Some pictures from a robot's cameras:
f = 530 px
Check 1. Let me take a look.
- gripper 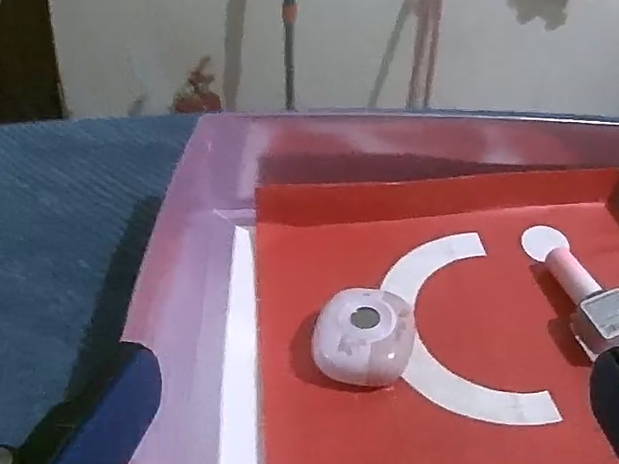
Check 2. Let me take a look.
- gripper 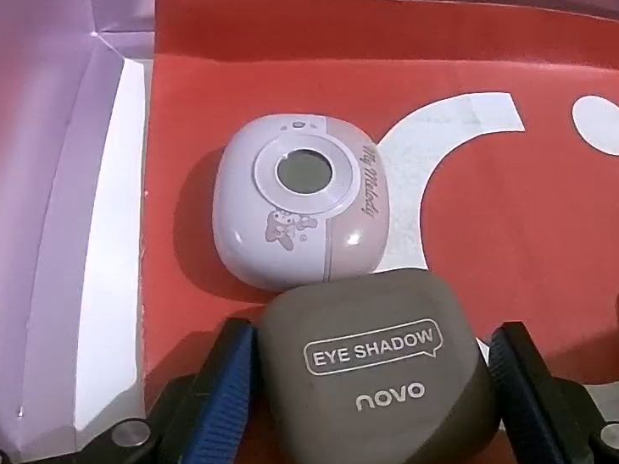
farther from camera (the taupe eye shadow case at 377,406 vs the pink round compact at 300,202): pink round compact
